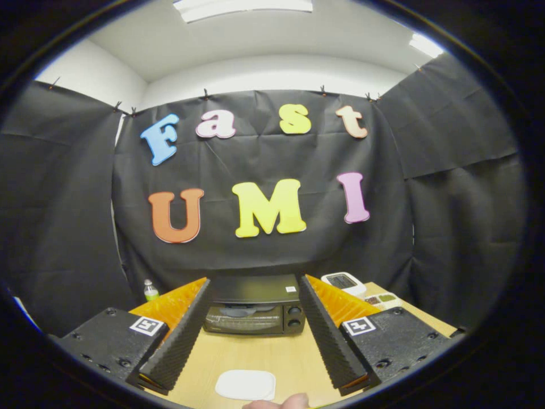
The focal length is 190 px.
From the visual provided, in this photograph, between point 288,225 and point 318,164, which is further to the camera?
point 318,164

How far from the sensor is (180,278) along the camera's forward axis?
30.53 inches

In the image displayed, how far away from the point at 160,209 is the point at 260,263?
0.60 metres

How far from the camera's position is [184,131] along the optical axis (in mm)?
964

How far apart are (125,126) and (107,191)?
583 mm

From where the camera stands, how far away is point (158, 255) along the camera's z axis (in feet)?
2.59

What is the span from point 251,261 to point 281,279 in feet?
0.81

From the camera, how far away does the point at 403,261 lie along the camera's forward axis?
884 millimetres

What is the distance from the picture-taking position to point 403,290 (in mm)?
858

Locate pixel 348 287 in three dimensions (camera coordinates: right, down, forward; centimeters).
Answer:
(26.2, 31.0, 52.6)

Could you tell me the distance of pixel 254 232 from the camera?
87.0 cm

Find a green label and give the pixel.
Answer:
(152,296)

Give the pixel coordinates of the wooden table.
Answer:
[258,355]

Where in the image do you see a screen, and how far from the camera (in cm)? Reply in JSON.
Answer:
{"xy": [343, 282], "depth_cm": 57.9}

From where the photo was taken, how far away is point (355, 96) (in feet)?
3.65

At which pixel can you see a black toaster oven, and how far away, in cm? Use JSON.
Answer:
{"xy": [254, 305], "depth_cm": 44.2}

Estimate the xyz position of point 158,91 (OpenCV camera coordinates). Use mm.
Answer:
(-964, -1171, 1093)

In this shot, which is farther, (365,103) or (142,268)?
(365,103)

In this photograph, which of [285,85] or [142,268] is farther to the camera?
[285,85]

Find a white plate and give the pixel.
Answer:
(246, 384)

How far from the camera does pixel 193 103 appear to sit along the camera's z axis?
1.01m

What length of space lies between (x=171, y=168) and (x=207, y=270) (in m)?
0.66
